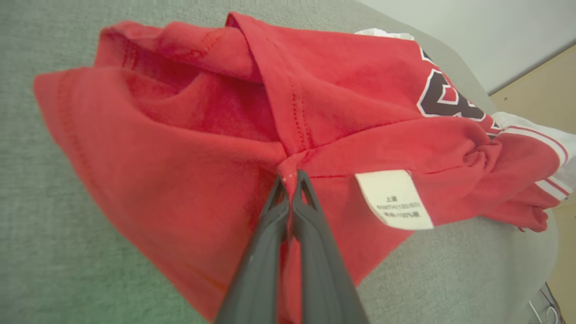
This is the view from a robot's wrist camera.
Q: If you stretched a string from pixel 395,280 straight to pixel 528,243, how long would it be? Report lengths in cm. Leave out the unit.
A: 30.7
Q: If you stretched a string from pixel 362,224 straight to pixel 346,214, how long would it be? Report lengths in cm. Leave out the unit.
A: 1.1
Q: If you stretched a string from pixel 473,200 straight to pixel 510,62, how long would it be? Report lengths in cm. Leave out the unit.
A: 107.1
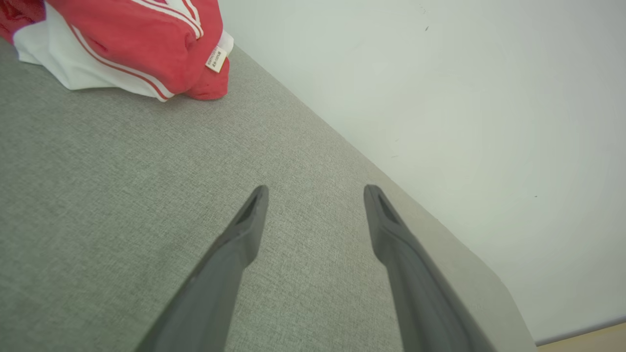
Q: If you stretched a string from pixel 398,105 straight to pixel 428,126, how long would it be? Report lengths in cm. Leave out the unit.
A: 9.8
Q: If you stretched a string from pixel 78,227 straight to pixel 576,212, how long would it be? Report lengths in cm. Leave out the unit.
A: 105.8
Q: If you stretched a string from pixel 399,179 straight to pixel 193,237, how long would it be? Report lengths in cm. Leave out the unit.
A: 61.8
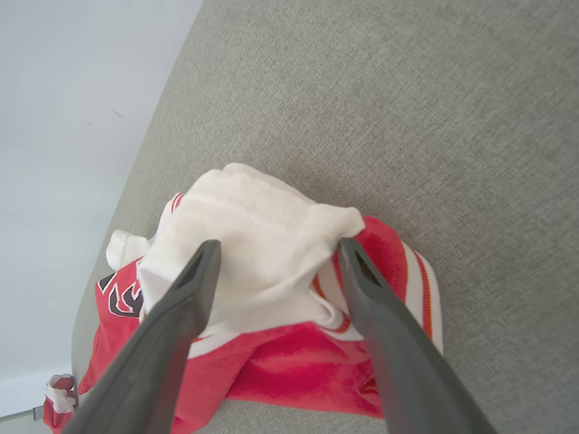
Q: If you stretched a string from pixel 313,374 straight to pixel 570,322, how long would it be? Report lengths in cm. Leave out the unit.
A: 10.2
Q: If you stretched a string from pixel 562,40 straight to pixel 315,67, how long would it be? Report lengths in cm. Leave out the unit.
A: 11.2
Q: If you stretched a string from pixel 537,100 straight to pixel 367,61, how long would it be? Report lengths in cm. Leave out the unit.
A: 7.8
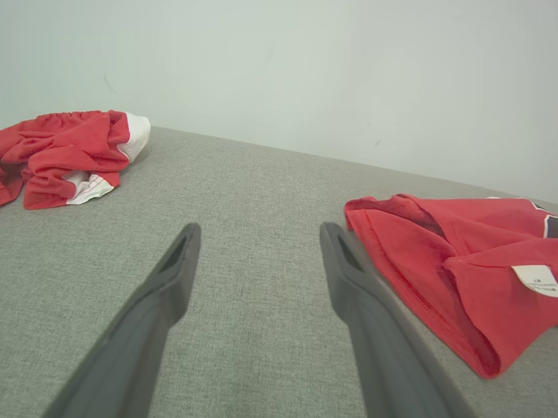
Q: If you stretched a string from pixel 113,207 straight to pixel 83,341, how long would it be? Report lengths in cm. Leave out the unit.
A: 13.3
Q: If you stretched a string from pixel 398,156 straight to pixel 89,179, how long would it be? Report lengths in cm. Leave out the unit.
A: 62.2
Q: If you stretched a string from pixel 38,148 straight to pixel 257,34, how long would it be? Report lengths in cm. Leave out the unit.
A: 44.8
